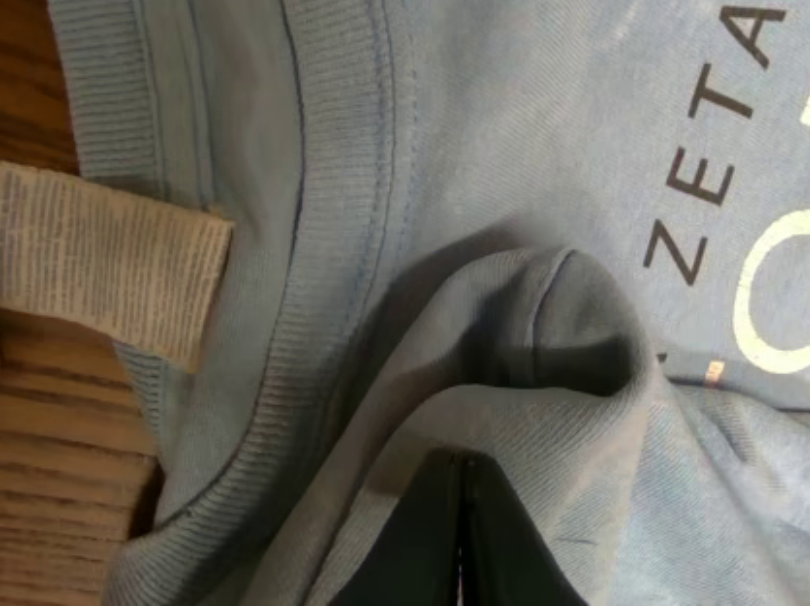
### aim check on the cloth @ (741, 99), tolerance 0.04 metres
nope

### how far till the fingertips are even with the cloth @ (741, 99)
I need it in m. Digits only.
0.064

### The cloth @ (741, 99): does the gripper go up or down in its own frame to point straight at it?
up

